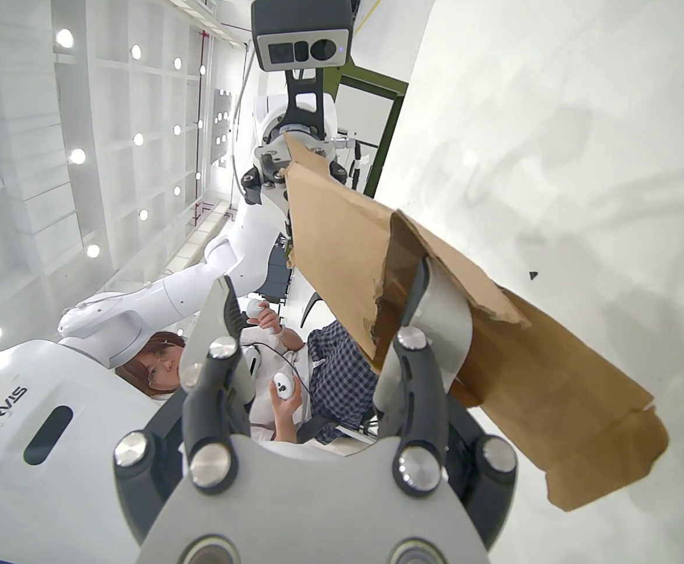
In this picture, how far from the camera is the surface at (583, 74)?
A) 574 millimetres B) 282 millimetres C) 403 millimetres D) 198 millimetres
D
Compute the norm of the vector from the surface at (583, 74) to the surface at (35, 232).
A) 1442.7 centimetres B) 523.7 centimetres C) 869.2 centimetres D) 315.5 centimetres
B
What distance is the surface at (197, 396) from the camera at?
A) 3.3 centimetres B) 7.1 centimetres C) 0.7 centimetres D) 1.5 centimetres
B
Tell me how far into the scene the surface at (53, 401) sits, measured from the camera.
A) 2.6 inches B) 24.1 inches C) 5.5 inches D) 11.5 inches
D
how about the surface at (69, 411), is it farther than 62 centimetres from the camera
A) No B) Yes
A
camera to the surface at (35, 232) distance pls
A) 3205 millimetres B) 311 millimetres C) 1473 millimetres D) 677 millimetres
A
